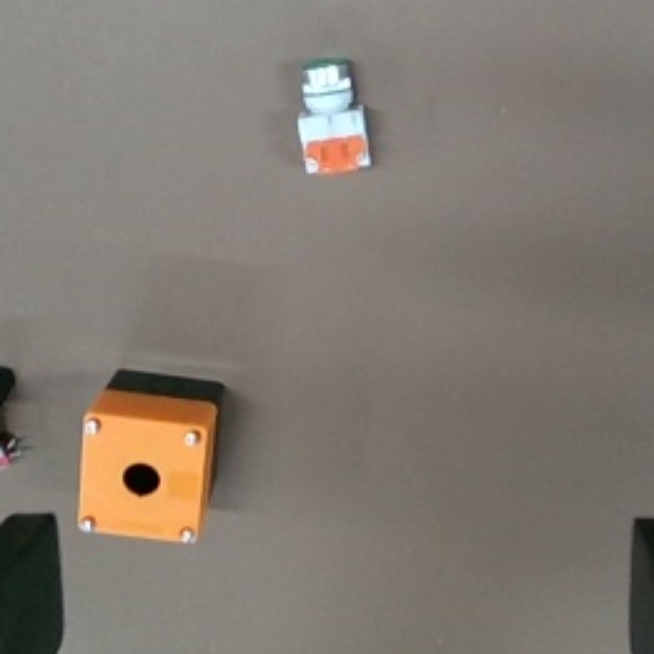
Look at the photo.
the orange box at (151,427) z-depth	56.0 cm
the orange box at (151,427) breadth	7.7 cm
